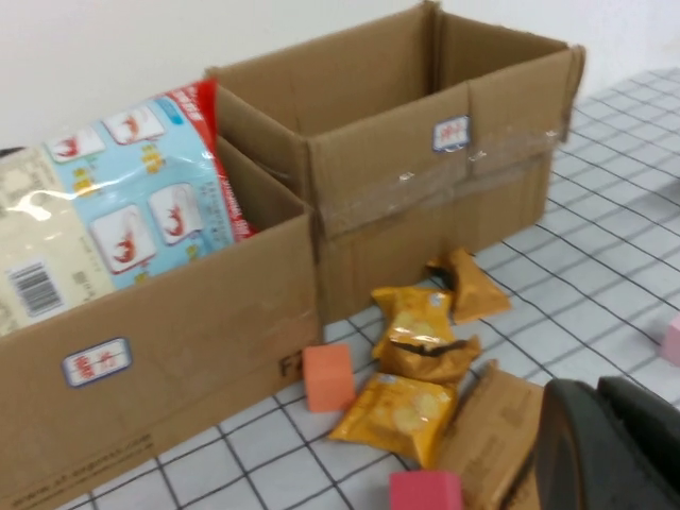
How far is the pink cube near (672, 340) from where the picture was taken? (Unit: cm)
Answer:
50.0
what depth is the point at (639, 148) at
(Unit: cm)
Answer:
80.1
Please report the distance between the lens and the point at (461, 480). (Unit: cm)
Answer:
42.0
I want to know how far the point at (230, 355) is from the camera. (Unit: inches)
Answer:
18.2
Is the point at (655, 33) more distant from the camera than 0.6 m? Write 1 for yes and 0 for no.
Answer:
1
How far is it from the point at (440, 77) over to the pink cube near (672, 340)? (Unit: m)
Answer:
0.355
